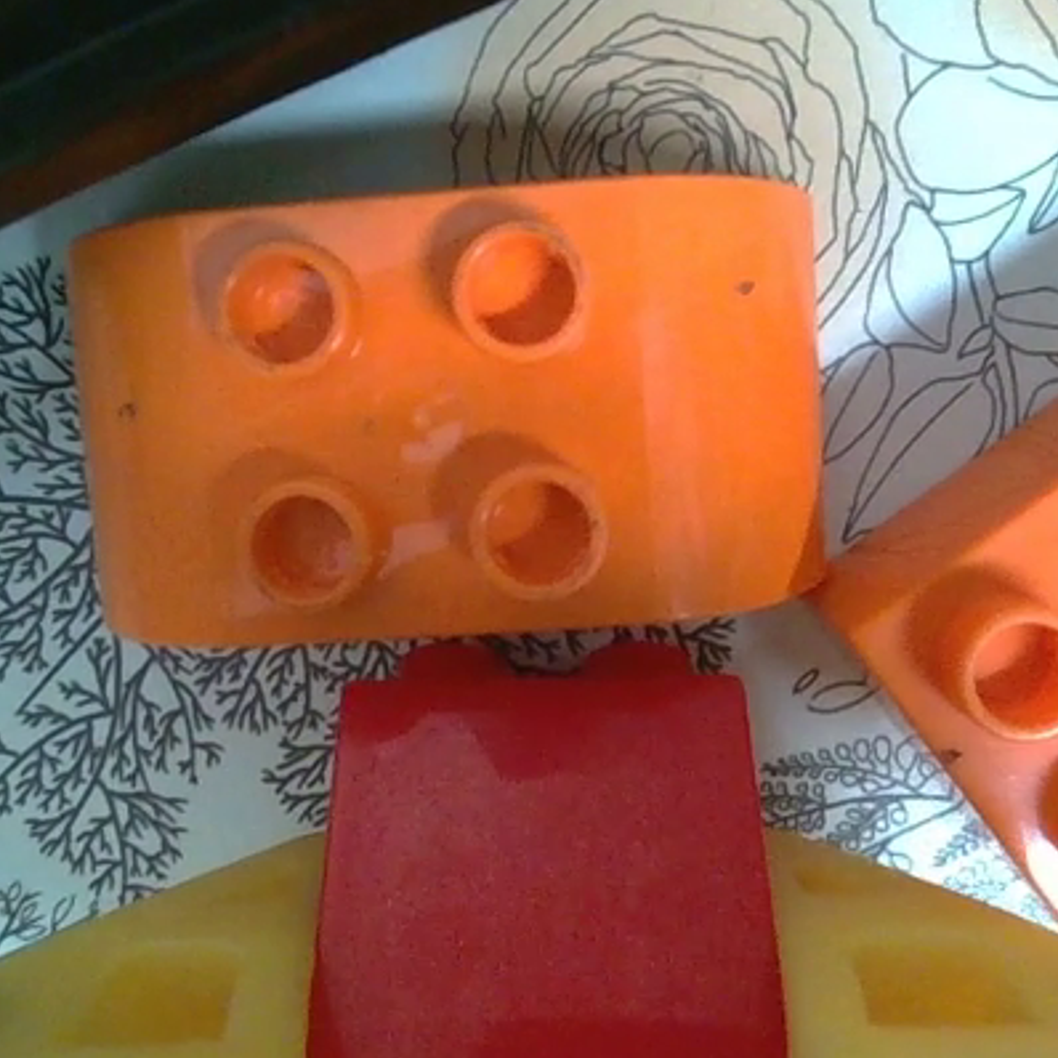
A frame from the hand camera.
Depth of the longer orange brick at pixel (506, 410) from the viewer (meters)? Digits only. 0.073
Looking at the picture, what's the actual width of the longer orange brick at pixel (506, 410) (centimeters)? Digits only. 3.0
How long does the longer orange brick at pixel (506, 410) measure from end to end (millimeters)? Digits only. 57
